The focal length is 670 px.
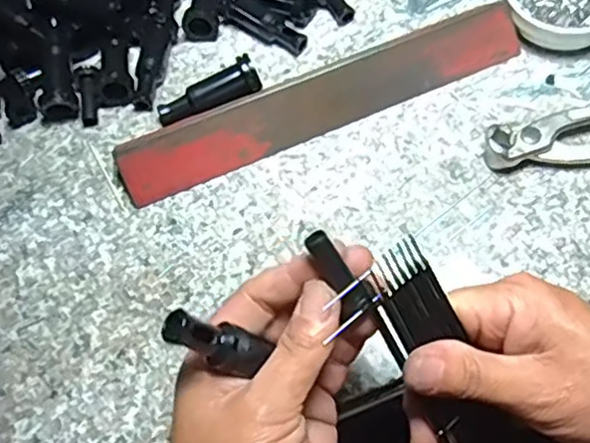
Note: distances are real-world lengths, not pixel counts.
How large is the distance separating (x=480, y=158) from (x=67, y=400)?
26.1cm

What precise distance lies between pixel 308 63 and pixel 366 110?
5.8 cm

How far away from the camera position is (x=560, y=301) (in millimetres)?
268

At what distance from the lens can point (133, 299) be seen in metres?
0.372

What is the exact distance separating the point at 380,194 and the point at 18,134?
0.238m

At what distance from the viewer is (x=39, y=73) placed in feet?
1.450

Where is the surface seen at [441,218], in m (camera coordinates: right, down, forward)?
(0.083, -0.002, 0.374)

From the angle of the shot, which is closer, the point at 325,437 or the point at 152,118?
the point at 325,437

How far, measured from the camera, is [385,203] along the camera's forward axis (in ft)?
1.258

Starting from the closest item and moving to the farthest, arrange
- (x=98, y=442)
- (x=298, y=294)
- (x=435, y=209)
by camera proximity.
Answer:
(x=298, y=294) → (x=98, y=442) → (x=435, y=209)

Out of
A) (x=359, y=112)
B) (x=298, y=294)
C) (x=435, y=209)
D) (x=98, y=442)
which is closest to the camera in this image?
(x=298, y=294)

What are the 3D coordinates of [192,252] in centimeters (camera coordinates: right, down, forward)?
(-5.7, 1.7, 38.2)

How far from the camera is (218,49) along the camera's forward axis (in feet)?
1.502

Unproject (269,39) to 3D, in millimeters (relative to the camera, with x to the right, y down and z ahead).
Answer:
(-17, -125, 455)

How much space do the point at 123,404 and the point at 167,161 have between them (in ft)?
0.454

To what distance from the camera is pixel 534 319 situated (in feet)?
0.874

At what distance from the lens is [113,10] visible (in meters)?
0.443

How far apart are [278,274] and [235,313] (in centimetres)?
2.3

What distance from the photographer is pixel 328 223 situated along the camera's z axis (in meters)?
0.381

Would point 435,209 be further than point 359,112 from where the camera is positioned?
No

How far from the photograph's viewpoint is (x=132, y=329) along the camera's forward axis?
0.363 m

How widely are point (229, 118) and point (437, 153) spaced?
0.126m
